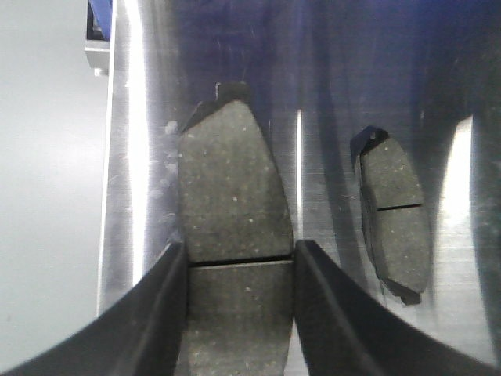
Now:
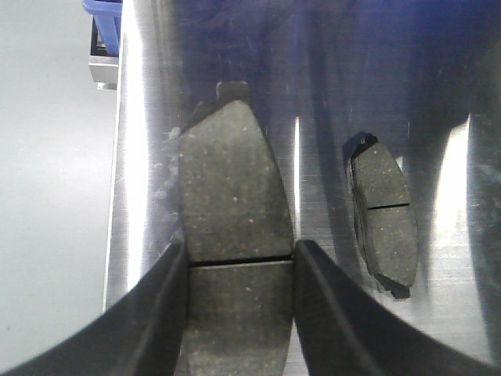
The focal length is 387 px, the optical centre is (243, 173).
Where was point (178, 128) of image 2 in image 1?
[174, 122]
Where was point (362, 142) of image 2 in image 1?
[372, 137]
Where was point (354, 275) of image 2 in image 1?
[361, 279]
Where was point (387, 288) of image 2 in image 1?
[396, 294]
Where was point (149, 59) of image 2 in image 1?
[143, 47]
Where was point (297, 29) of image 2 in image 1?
[302, 14]
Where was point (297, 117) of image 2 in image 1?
[299, 111]
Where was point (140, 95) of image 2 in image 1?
[134, 86]
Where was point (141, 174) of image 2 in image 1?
[135, 171]
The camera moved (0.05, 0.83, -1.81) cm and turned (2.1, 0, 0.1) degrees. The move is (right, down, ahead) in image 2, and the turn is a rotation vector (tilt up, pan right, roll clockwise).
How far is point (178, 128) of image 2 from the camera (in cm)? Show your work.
In image 1: (174, 122)
Lens distortion: small
Without the rotation = (174, 122) rotated by (-2.1, 0, -0.1) degrees = (174, 136)
Shift in y = 136 − 128 = 8 px, too small to triangulate
Depth ≈ 29.7 cm
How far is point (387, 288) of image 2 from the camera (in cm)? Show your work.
In image 1: (396, 294)
Lens distortion: small
Without the rotation = (396, 294) rotated by (-2.1, 0, -0.1) degrees = (398, 309)
Shift in y = 309 − 288 = 21 px
Pixels from centre = 309 − 173 = 136 px
Depth = (focal length × move down − pixels from centre × move ahead) / shift = (387 × 0.83 − 136 × (-1.81)) / 21 = (321.21 − (-246.16)) / 21 = 567.37 / 21 = 27.0 cm
